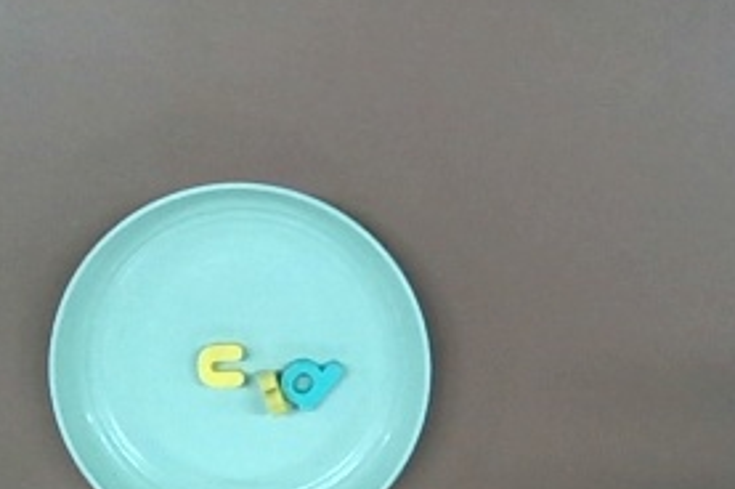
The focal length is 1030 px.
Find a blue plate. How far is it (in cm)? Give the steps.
Location: (258, 267)
Edge pixels: (51, 369), (431, 369)
Apparent span = 431 − 51 = 380 px
Real span ≈ 19.8 cm
Distance = focal length × real span ÷ apparent span = 1030 × 19.8 ÷ 380 = 53.7 cm
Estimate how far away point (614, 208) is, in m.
0.547
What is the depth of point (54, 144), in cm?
54.4
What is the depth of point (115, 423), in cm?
55.5
